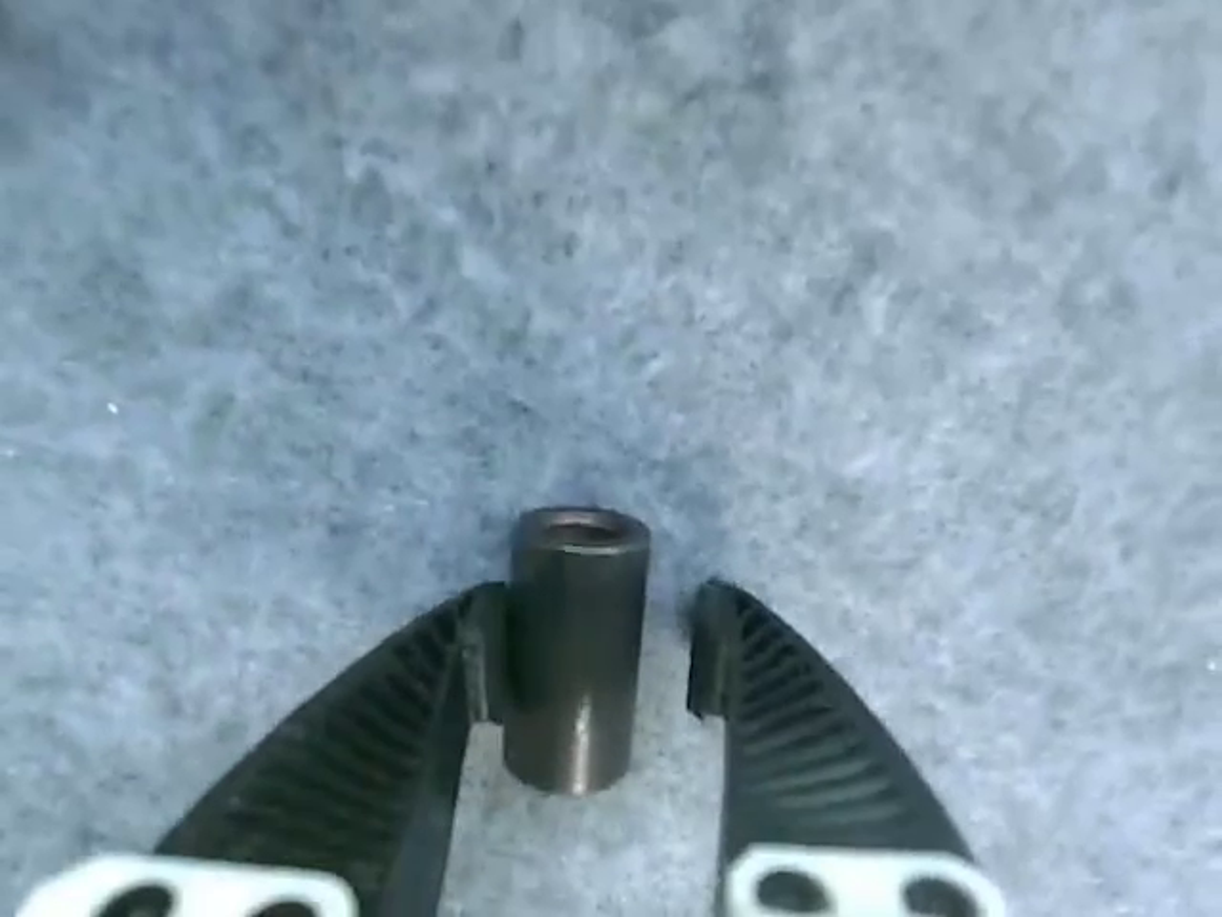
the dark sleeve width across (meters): 0.019
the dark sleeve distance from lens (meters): 0.117
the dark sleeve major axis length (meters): 0.040
